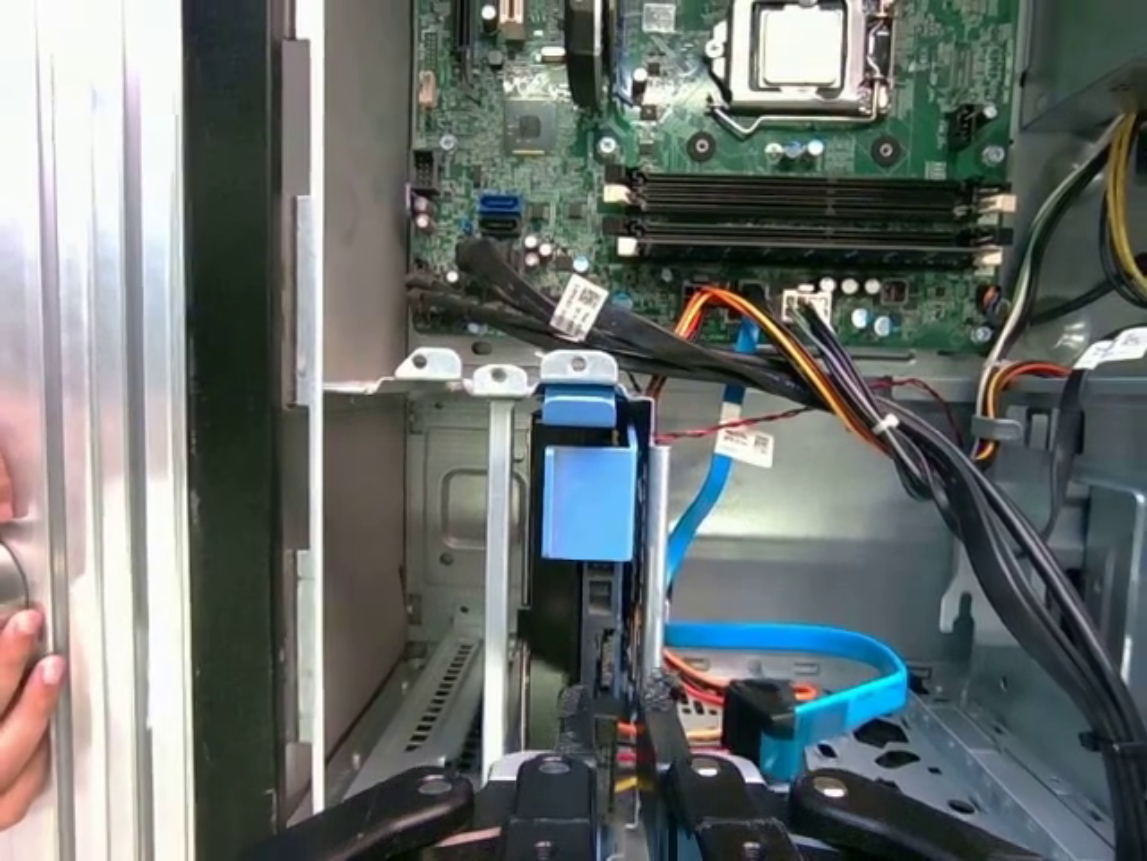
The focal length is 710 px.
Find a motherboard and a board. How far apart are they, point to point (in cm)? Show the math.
Motherboard: pixel (775, 151), depth ≈ 28.9 cm
Board: pixel (954, 45), depth ≈ 28.4 cm
Difference in the image plane ≈ 8.3 cm
Depth difference = 28.9 - 28.4 = 0.5 cm
Total distance = √(difference in the image plane² + depth difference²) = √(8.3² + 0.5²) = 8.3 cm
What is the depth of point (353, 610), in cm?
24.9
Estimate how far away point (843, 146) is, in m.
0.29
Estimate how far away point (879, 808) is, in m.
0.10
